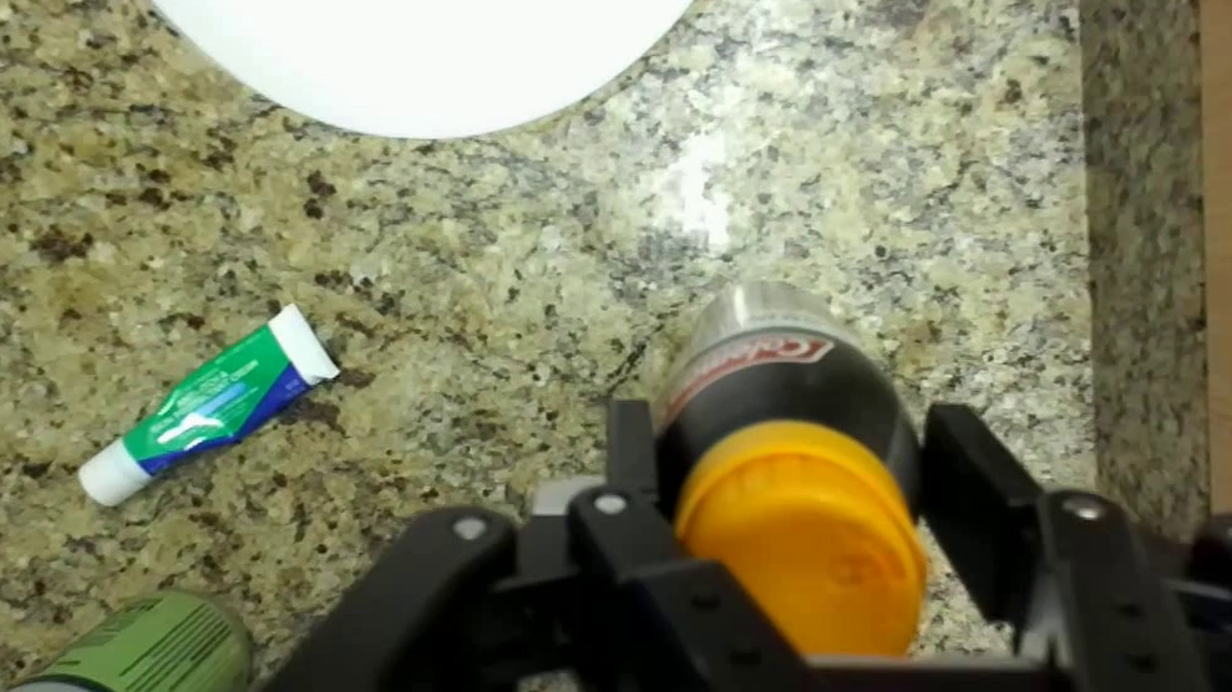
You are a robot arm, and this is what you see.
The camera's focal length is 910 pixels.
Can you estimate how far the bottle at pixel column 782, row 395 is from the green tube at pixel column 208, row 408? Tell me briefly.
=> It comes to 0.325 m.
Please work out how wide the green tube is. Tell me briefly.
=> Just about 0.033 m.
Along whichever side is longest, how long is the green tube? Tell me briefly.
=> close to 0.118 m
Which is more close to camera, the green tube or the bottle? Tell me briefly.
=> That would be the bottle.
